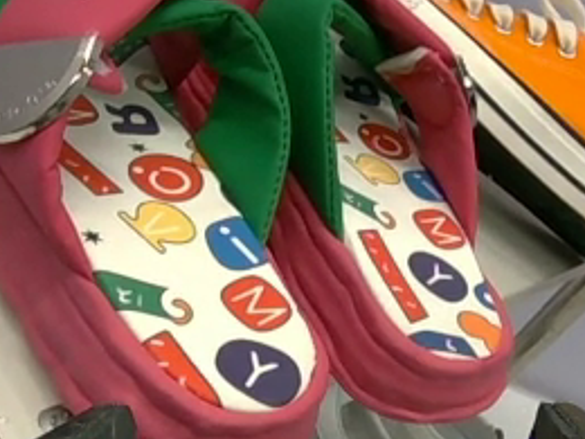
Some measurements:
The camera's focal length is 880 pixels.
estimated depth of the pink-red flip-flops seen at (208, 196):
0.305 m
the spot at (205, 230) observed depth:
0.293 m
proximity winner the spot at (163, 122) vs the spot at (313, 347):
the spot at (313, 347)
spatial distance the pink-red flip-flops seen at (208, 196) to the spot at (237, 185):
0.012 m
nearest pick (the spot at (176, 246), the spot at (138, 124)):
the spot at (176, 246)
camera range to the spot at (120, 426):
0.142 m
